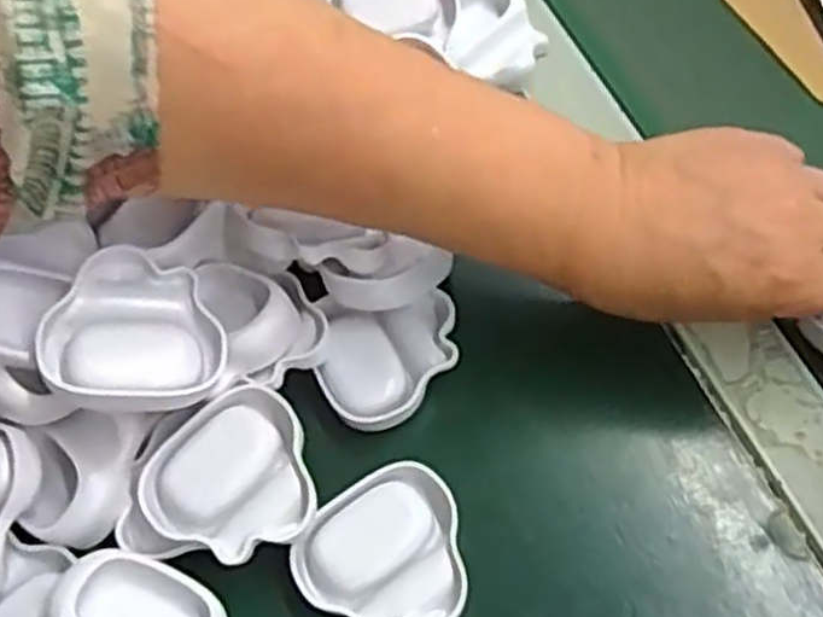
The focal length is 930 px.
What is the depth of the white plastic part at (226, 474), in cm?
34.7
